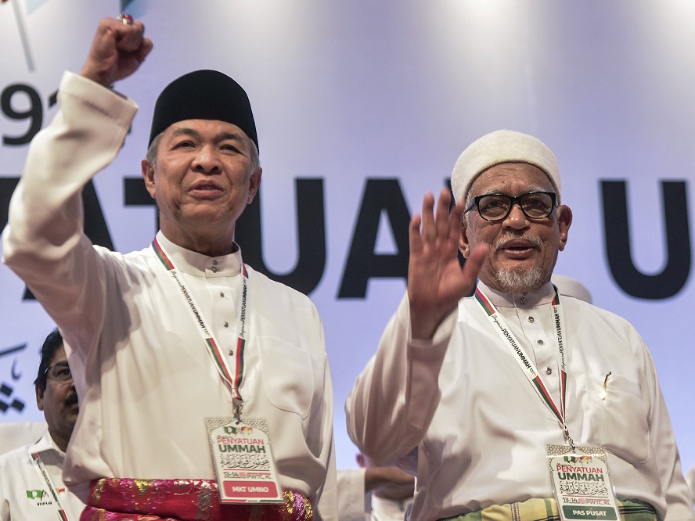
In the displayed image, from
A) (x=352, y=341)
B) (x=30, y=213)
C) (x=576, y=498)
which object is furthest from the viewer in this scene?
(x=352, y=341)

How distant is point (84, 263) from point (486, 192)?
193 cm

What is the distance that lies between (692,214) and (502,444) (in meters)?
4.96

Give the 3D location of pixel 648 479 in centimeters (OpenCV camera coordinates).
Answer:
(87, 64, 580)

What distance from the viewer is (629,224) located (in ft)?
33.9

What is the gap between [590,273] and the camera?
33.6 ft

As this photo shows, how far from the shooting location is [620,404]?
5874 millimetres

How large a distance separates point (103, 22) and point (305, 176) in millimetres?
5267

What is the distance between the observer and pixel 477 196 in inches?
252

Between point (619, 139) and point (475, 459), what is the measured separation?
508cm

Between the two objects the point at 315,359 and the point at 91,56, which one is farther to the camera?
the point at 315,359

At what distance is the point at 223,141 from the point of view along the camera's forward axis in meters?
5.73

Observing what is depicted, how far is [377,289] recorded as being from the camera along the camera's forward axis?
32.5 ft

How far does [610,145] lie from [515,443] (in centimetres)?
499

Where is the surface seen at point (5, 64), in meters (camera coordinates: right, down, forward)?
(-1.66, -0.95, 9.65)

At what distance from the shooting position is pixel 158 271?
5660mm

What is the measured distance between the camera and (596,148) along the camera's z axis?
10426 mm

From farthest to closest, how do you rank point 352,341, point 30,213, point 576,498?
point 352,341 → point 576,498 → point 30,213

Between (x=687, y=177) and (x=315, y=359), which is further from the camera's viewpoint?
(x=687, y=177)

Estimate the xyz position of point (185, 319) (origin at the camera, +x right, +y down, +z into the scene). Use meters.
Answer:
(-0.44, 0.16, 5.38)

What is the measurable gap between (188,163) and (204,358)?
0.63 meters

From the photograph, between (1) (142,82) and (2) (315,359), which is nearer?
(2) (315,359)

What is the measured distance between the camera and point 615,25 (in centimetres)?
1072
